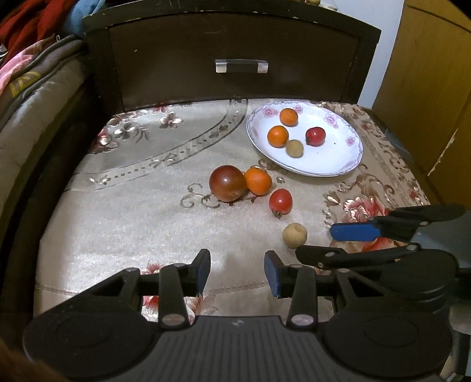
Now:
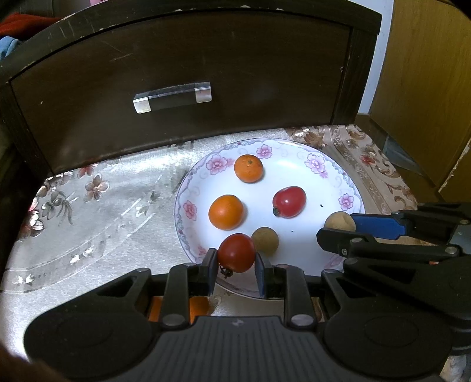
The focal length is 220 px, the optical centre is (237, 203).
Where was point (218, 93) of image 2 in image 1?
[270, 69]
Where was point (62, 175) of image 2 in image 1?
[134, 112]
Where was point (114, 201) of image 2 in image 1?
[189, 129]
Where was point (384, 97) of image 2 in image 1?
[386, 95]
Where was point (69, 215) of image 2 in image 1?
[146, 137]
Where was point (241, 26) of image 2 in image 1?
[291, 29]
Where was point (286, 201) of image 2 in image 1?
[314, 134]
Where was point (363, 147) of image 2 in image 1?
[362, 119]
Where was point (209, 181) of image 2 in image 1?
[264, 120]
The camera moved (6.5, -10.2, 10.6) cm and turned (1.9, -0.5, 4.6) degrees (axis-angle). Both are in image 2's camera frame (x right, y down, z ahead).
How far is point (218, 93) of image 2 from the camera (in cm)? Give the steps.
In image 1: (270, 69)
Lens distortion: too large to triangulate
Estimated depth ≈ 24.0 cm
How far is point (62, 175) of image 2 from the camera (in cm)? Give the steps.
In image 1: (134, 112)
Lens distortion: too large to triangulate
Estimated depth ≈ 25.6 cm
